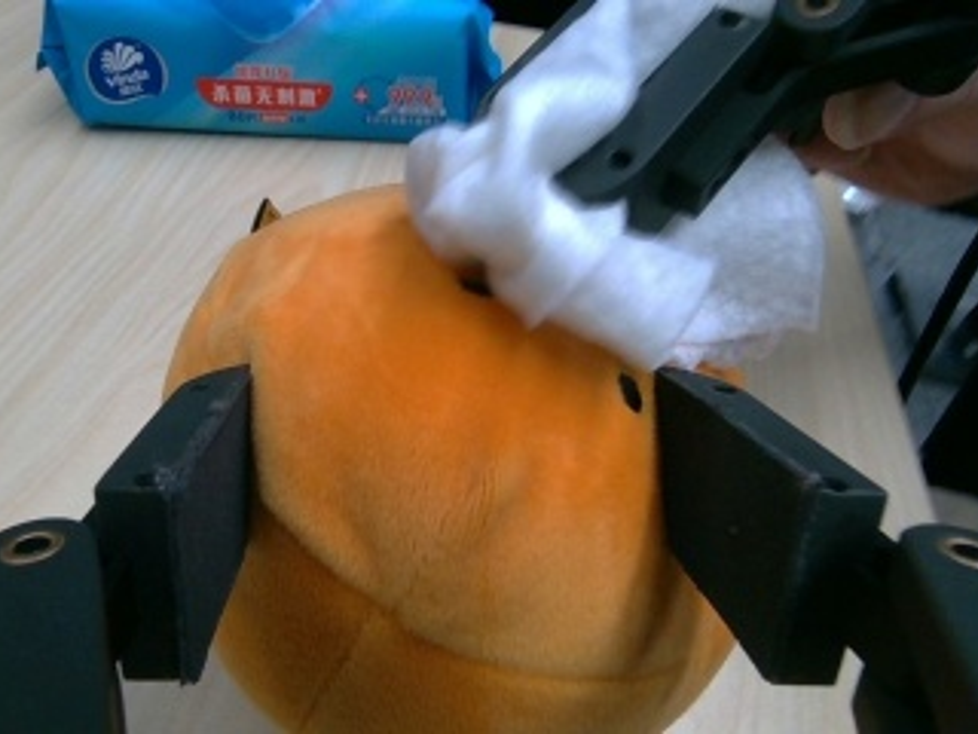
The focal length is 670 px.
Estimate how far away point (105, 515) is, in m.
0.064
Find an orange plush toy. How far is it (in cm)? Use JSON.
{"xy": [469, 597], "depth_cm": 8.5}
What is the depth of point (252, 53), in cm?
29.1
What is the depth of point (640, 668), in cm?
8.0
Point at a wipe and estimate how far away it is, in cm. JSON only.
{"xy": [689, 295], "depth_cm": 8.1}
